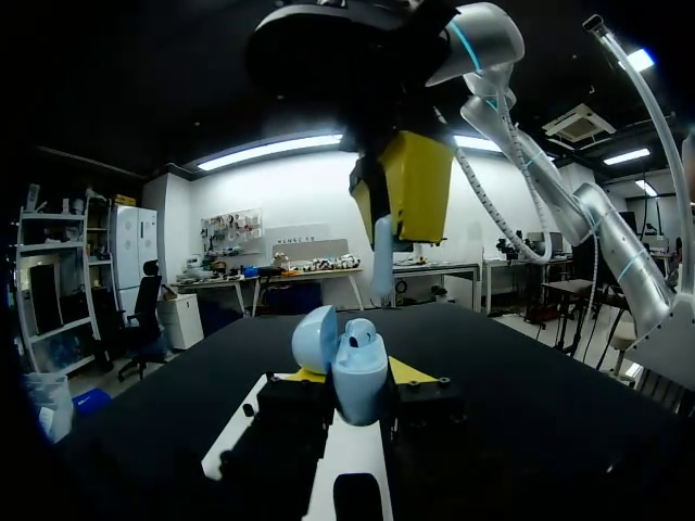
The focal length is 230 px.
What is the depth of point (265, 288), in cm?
259.3
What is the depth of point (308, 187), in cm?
303.0
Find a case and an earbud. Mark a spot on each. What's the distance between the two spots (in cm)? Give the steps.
Case: at (357, 375), depth ≈ 7.7 cm
Earbud: at (382, 259), depth ≈ 9.0 cm
Gap across the image ≈ 4.3 cm
Depth gap = 9.0 − 7.7 = 1.3 cm
Total distance = √(gap across the image² + depth gap²) = √(4.3² + 1.3²) = 4.5 cm
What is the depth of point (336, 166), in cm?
303.5
